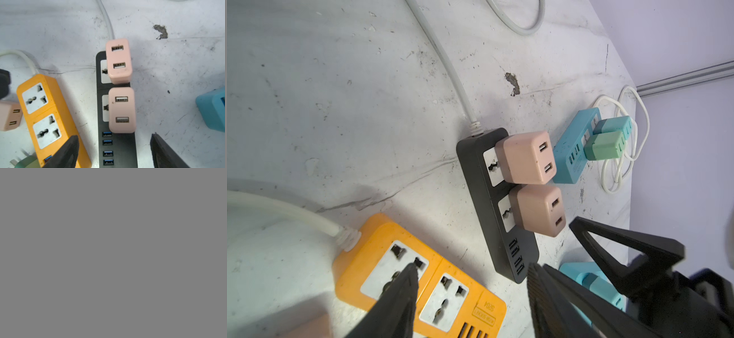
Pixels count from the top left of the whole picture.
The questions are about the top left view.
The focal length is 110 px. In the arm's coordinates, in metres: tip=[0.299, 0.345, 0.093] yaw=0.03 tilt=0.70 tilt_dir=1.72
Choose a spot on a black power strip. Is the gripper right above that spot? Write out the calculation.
Black power strip: pixel (117, 167)
Going straight down, the gripper lands at: (117, 124)
Error right in the picture ≈ 0.002 m
Error up in the picture ≈ -0.043 m
Picture right, in the arm's axes = (cos(yaw), sin(yaw)) = (cos(0.03), sin(0.03)) = (1.000, 0.030)
Picture up, in the arm's axes = (-sin(yaw), cos(yaw)) = (-0.030, 1.000)
Move = error right × picture right + error up × picture up = 0.002 × (1.000, 0.030) + (-0.043) × (-0.030, 1.000) = (0.003, -0.043) m
New position = tip + move = (0.299, 0.345) + (0.003, -0.043) = (0.302, 0.302) m
Length of the move = √(0.003² + (-0.043)²) = 0.043 m
Lined up (within 0.02 m)? 0.043 ≥ 0.02, so no
